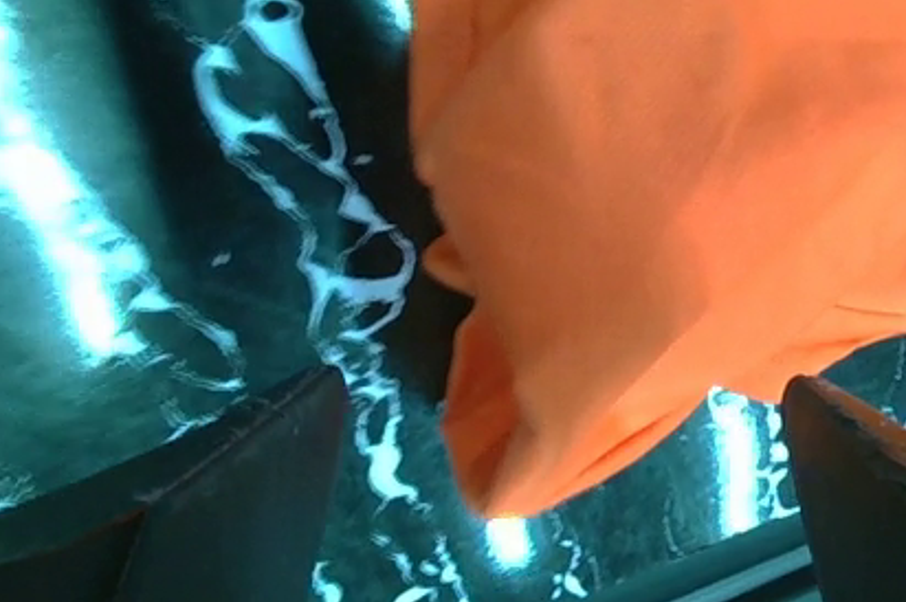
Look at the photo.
Robot, how far forward along the approach axis is the orange cloth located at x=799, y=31 from your fingertips?
I'd say 8.7 cm.
Must the end effector translate rightward to align with the orange cloth? True or false?
True
